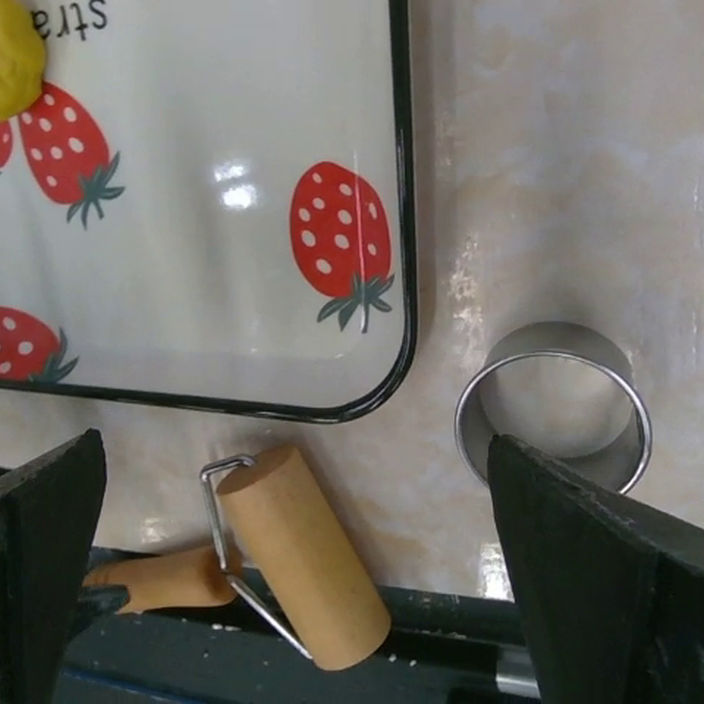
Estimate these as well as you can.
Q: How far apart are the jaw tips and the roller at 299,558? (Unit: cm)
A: 12.9
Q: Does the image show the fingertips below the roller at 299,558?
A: no
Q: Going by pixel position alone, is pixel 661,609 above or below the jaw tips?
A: below
